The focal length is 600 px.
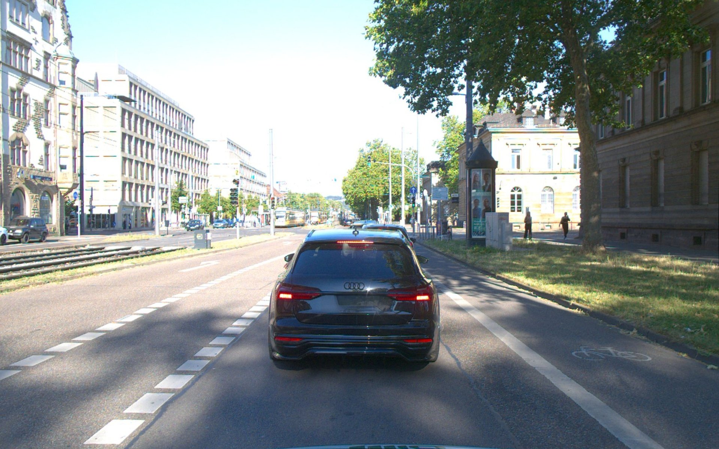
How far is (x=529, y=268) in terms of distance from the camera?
17.6m

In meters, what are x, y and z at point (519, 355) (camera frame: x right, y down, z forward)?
(1.79, 1.49, 7.04)

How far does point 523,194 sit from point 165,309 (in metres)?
58.5

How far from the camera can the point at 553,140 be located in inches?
2558

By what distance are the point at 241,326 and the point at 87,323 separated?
218 centimetres

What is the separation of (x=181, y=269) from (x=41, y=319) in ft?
29.8

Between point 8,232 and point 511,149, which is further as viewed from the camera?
point 511,149

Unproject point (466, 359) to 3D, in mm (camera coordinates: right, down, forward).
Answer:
(1156, 1516, 6927)

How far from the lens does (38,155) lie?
49.9 metres

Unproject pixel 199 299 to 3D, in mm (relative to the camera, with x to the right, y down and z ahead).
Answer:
(-3164, 1433, 11549)

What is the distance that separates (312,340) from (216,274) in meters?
11.5

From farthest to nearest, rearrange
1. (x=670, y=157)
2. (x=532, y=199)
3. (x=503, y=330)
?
(x=532, y=199)
(x=670, y=157)
(x=503, y=330)

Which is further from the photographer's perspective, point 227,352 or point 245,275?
point 245,275

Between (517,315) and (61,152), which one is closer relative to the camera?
(517,315)

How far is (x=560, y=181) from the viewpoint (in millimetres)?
64817

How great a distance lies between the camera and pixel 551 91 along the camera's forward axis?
23.5 m

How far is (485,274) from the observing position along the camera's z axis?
18.4 m

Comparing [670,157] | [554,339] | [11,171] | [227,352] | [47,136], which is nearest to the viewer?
[227,352]

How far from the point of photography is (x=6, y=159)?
4543 centimetres

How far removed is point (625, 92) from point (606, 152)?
7837 millimetres

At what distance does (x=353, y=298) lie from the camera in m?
5.92

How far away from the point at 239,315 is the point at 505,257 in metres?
14.2

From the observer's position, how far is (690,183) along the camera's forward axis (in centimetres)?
2528
